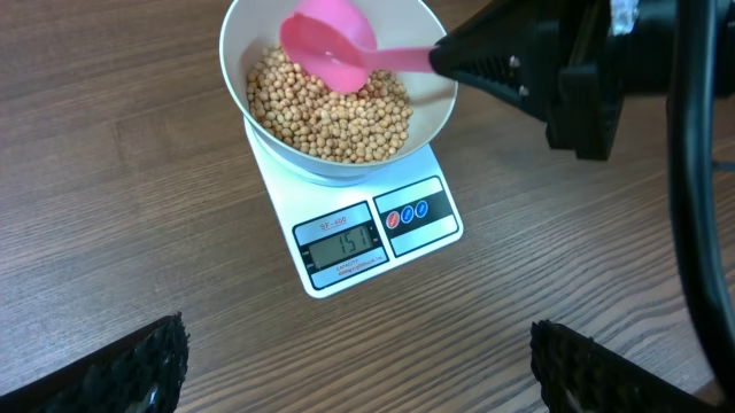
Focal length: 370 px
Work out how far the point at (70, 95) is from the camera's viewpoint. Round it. 31 centimetres
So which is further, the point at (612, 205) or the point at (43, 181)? the point at (612, 205)
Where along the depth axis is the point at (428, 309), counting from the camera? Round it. 33 centimetres
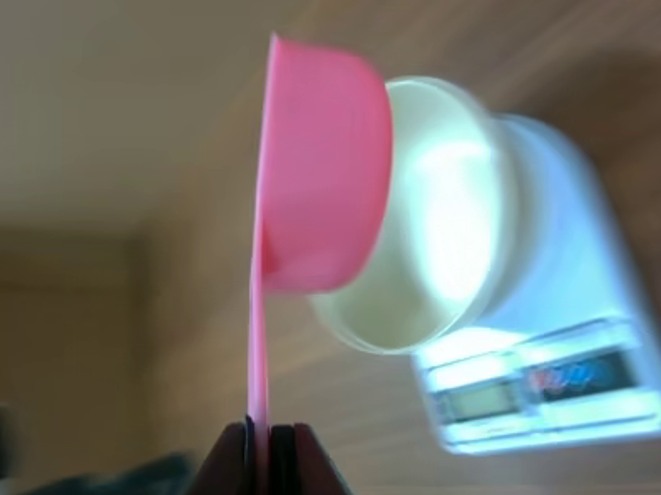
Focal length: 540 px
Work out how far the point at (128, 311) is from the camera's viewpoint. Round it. 101 centimetres
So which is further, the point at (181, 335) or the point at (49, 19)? the point at (181, 335)
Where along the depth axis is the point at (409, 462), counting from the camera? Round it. 45 centimetres
